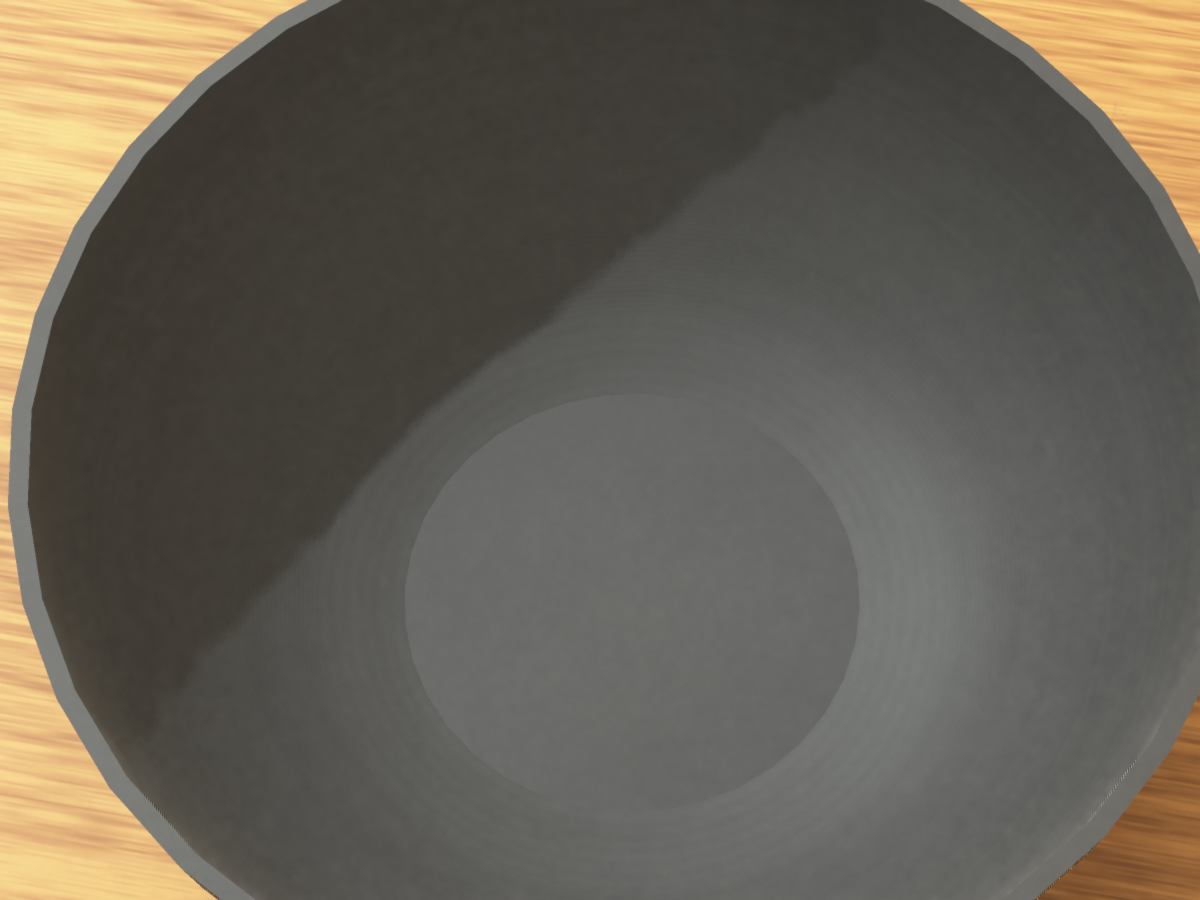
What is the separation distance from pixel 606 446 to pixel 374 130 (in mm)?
66

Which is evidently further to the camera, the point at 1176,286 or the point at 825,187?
the point at 825,187

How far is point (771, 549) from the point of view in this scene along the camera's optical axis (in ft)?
2.019

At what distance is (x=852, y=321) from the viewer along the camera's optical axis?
0.624m

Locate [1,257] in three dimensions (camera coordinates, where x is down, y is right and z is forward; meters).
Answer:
(-0.034, -0.105, 0.647)

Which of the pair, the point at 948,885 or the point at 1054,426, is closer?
the point at 948,885

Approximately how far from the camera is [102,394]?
58.5 cm

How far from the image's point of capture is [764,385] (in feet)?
2.057

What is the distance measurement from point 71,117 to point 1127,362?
0.197m

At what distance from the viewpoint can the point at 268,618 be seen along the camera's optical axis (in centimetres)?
60.3

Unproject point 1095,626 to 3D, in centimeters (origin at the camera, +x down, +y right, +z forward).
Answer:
(2.8, 7.8, 58.4)

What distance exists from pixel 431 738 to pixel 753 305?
94 mm

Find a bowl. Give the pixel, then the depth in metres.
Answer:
(620, 458), 0.623 metres

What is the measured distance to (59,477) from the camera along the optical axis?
0.571 m

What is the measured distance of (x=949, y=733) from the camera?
593 mm

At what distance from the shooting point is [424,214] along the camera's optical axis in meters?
0.623

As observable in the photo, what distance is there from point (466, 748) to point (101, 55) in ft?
0.497
